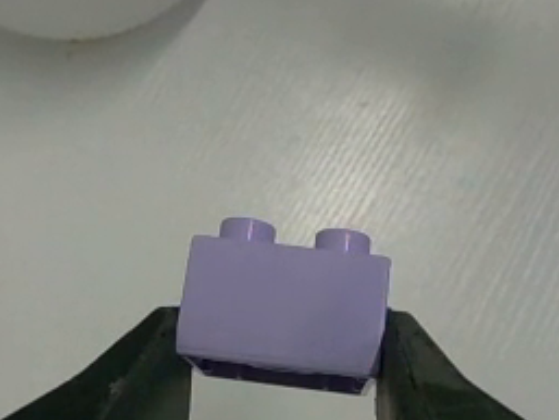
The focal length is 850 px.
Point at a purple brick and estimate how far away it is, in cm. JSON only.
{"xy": [286, 294], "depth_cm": 12.9}
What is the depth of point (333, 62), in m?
0.383
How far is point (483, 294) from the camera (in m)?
0.375
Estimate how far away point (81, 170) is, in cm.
37.2
